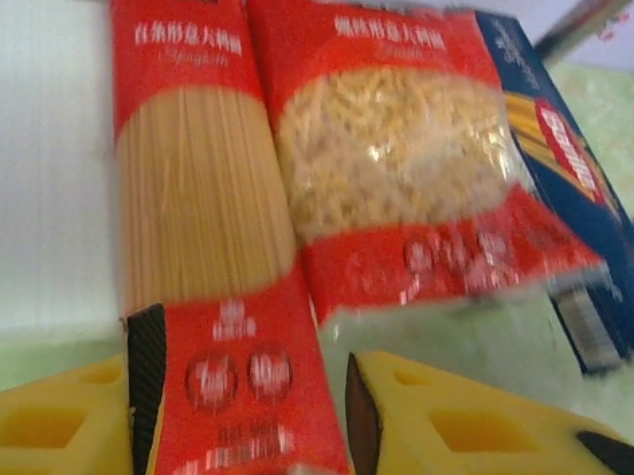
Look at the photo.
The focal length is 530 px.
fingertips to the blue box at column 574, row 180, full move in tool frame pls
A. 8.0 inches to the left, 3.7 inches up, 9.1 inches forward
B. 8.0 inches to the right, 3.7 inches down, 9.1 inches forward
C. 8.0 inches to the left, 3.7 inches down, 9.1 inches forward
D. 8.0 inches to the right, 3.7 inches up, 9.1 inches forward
B. 8.0 inches to the right, 3.7 inches down, 9.1 inches forward
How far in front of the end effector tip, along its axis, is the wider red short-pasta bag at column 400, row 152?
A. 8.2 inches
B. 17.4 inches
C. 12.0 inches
A. 8.2 inches
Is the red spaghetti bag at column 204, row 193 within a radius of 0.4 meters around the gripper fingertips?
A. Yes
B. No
A. Yes
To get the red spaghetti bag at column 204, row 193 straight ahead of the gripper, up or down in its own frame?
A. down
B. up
A. down
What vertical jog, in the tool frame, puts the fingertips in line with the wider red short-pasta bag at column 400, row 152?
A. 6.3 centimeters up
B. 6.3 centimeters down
B. 6.3 centimeters down
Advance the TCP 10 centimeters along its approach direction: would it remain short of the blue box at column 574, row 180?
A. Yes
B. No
A. Yes
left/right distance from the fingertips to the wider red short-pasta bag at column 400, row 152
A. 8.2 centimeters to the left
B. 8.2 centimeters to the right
B. 8.2 centimeters to the right
